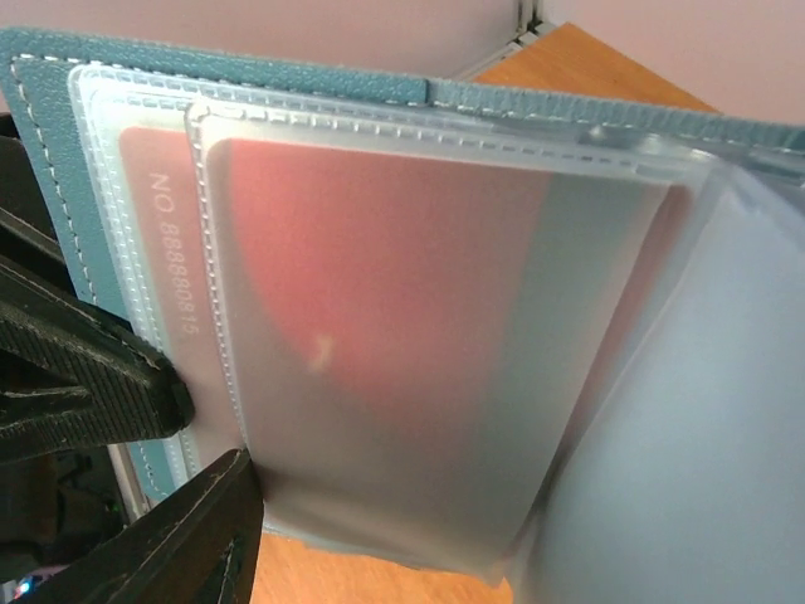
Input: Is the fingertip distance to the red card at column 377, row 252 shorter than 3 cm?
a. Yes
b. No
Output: b.
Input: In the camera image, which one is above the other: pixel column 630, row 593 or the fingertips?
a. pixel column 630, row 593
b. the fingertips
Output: b.
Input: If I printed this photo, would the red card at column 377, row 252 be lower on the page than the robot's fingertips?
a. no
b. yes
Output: a.
